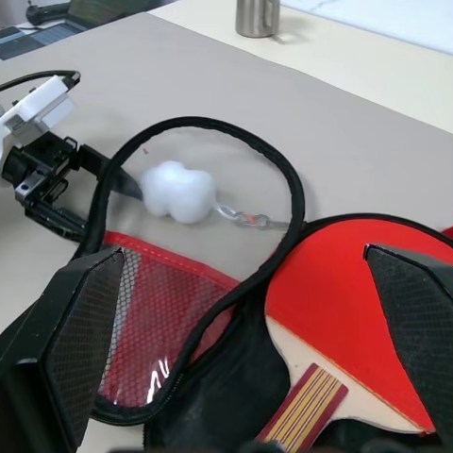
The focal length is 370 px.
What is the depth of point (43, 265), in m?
0.31
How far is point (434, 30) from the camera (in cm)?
57.9
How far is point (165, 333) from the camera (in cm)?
25.2
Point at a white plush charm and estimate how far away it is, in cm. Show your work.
Position in the image: (181, 192)
Opposite edges: (140, 181), (215, 203)
Apparent span = √((215 - 140)² + (203 - 181)²) = 78 px
Actual span ≈ 7.0 cm
Depth = focal length · actual span / apparent span = 370 · 7.0 / 78 = 33.2 cm
